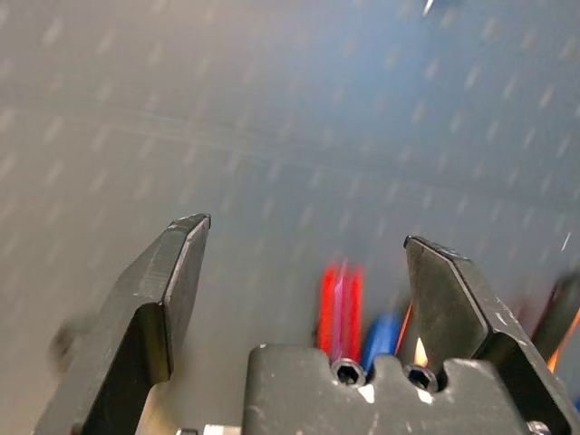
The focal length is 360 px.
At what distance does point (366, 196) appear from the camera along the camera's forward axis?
0.715 ft

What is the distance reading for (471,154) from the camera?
0.706ft

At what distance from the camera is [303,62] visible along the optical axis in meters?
0.19

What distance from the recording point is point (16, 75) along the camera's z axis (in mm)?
187

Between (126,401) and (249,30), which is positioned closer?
(126,401)

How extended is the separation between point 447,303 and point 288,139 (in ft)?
0.44

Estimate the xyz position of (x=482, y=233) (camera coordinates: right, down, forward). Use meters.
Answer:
(0.126, 0.009, 0.232)

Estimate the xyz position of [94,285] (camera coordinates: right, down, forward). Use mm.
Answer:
(-125, 43, 229)

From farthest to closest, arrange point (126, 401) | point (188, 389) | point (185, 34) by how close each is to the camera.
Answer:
point (188, 389) → point (185, 34) → point (126, 401)

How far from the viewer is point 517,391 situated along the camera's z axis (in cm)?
7.2

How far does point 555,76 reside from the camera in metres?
0.20

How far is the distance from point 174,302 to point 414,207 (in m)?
0.18

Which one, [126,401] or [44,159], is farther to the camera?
[44,159]

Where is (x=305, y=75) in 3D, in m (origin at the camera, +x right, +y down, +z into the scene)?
(0.009, -0.078, 0.193)

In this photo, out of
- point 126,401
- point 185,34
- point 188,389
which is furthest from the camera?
point 188,389

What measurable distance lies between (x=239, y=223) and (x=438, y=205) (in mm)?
124

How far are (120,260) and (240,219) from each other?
0.08m

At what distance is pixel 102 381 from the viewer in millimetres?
61

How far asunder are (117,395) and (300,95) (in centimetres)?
16.9

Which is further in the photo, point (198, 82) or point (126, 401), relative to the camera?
point (198, 82)

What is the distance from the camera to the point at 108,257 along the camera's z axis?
22.2 cm

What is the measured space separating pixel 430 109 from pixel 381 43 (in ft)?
0.15

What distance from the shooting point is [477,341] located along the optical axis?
0.08 m
